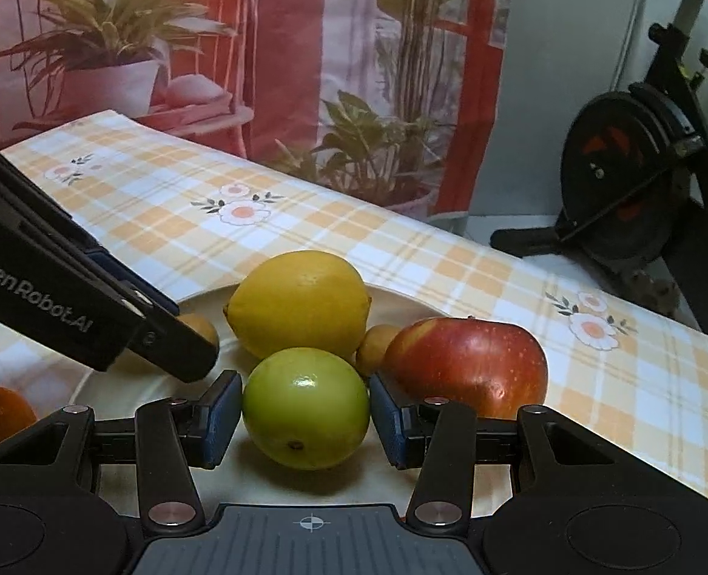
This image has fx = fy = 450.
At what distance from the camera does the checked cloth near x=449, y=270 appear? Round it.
12 in.
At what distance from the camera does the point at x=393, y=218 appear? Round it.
14 in.
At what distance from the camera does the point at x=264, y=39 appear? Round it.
24 in.
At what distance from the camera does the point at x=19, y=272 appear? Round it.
3 in.
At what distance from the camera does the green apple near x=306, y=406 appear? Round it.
5 in.
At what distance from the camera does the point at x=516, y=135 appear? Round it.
49 in.
